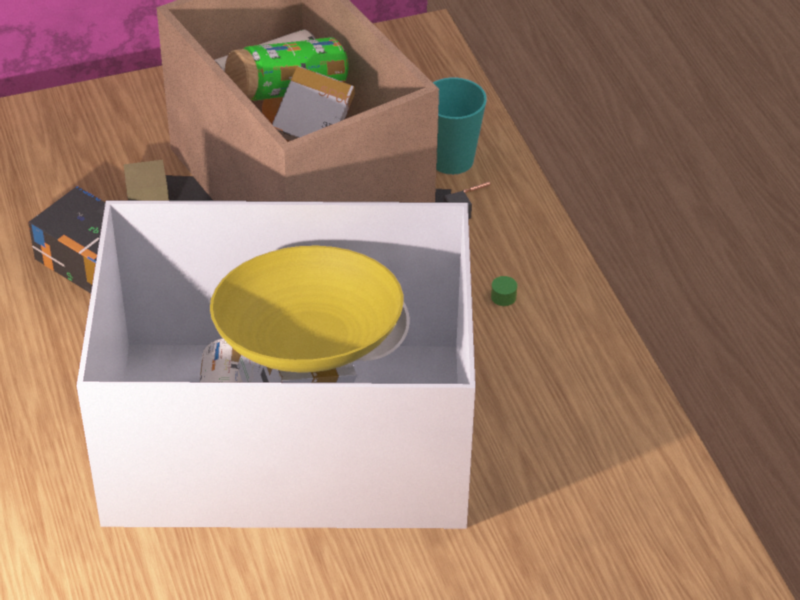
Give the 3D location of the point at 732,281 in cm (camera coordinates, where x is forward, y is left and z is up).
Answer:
(333.2, -59.3, 3.3)

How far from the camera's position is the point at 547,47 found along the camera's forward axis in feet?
12.456

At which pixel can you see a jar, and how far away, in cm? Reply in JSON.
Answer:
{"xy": [281, 63], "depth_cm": 216.7}

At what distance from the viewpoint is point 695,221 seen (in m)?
3.441

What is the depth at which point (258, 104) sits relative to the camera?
7.797ft

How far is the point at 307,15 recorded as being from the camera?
7.570 ft

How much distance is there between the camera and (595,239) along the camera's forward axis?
11.168ft

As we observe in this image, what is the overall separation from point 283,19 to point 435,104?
0.975ft

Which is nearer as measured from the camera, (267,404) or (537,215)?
(267,404)

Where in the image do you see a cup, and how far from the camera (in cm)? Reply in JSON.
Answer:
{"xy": [458, 123], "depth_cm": 225.6}

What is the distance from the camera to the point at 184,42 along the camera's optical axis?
2.161 m

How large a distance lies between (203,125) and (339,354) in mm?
448

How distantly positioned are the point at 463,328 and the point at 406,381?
164 mm

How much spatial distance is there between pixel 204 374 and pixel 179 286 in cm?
10.6

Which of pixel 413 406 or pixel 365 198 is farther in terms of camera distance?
pixel 365 198

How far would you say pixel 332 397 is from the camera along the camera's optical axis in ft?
5.894

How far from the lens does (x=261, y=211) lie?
197.0 cm

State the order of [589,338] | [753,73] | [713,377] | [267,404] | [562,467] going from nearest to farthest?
[267,404] < [562,467] < [589,338] < [713,377] < [753,73]

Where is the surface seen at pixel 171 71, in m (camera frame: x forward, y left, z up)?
(2.239, 0.274, 0.274)
